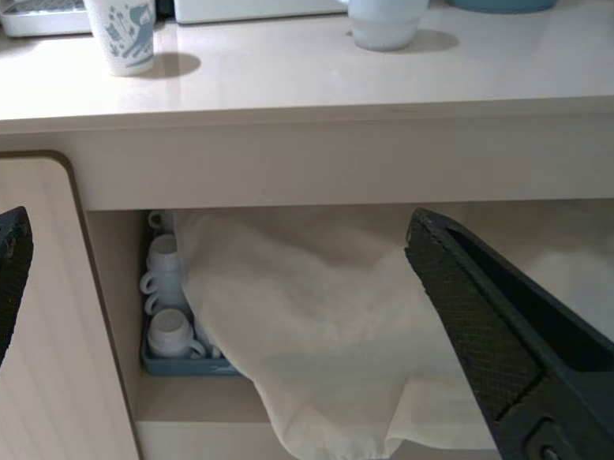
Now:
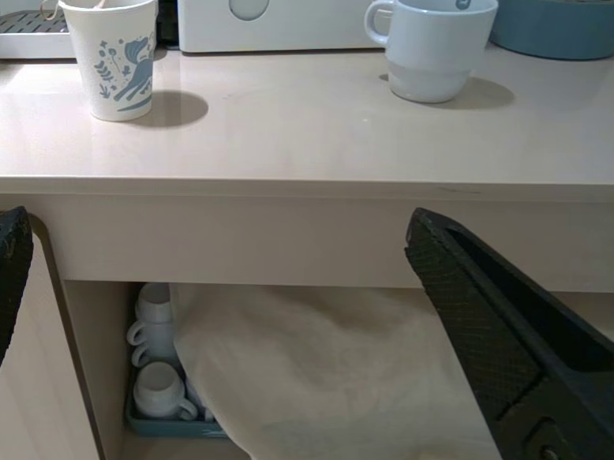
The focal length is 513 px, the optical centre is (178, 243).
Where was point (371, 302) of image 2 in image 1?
[355, 241]
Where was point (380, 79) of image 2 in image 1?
[345, 35]
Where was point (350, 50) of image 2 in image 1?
[321, 15]
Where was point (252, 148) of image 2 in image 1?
[237, 89]
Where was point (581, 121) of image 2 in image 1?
[511, 57]
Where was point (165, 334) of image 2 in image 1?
[174, 283]
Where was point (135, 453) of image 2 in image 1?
[151, 389]
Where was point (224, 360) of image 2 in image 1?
[227, 299]
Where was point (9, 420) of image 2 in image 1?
[41, 347]
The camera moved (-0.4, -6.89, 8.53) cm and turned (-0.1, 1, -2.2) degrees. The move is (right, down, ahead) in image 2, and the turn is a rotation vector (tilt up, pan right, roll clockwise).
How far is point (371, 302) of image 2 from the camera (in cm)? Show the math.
In image 1: (355, 241)
Lens distortion: small
Without the rotation = (355, 241) rotated by (0.1, -1, 2.2) degrees = (345, 247)
Shift in y = 247 − 302 = -55 px
Pixels from centre = 247 − 243 = 4 px
Depth = (focal length × move down − pixels from centre × move ahead) / shift = (513 × (-6.89) − 4 × 8.53) / (-55) = (-3534.57 − 34.12) / (-55) = -3568.69 / (-55) = 64.9 cm
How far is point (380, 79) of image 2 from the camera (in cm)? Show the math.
In image 1: (345, 35)
Lens distortion: small
Without the rotation = (345, 35) rotated by (0.1, -1, 2.2) degrees = (343, 41)
Shift in y = 41 − 79 = -38 px
Pixels from centre = 41 − 243 = -202 px
Depth = (focal length × move down − pixels from centre × move ahead) / shift = (513 × (-6.89) − (-202) × 8.53) / (-38) = (-3534.57 − (-1723.06)) / (-38) = -1811.51 / (-38) = 47.7 cm
